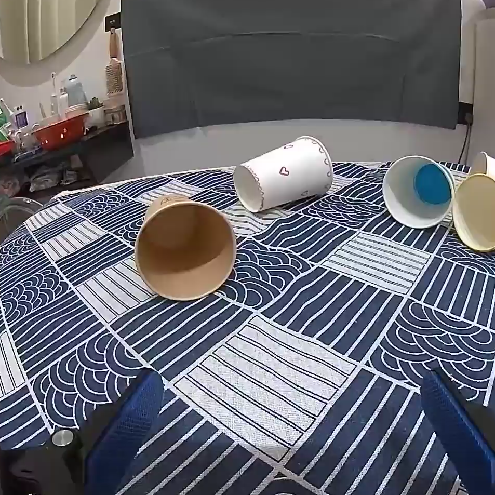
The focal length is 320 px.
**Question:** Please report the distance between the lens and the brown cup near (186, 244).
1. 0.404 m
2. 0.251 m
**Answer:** 2. 0.251 m

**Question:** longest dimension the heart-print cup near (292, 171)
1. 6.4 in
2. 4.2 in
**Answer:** 2. 4.2 in

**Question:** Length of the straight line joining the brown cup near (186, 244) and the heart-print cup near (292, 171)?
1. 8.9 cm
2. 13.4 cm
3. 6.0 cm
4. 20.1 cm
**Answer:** 2. 13.4 cm

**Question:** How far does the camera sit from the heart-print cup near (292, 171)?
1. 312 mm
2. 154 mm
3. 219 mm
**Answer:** 1. 312 mm

